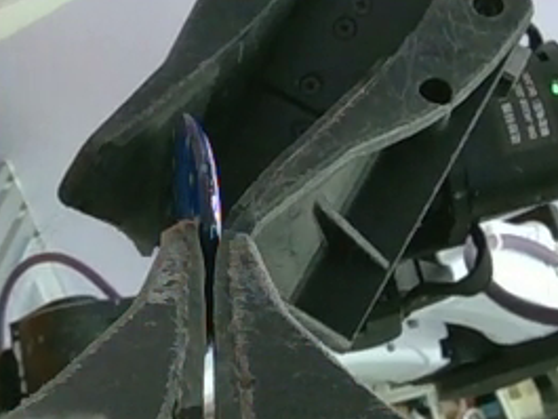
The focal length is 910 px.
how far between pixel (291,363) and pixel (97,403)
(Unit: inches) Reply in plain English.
Straight line: 0.8 inches.
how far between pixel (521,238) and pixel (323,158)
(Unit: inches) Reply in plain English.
Straight line: 13.6 inches.
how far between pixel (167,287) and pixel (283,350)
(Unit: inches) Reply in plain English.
Straight line: 0.9 inches.
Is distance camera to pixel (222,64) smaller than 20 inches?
Yes.
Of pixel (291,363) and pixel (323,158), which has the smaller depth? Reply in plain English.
That's pixel (291,363).
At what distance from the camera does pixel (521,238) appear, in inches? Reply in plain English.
About 19.8 inches from the camera.
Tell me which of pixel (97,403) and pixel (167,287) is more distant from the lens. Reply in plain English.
Pixel (167,287) is more distant.
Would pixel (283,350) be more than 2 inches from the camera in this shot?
Yes.
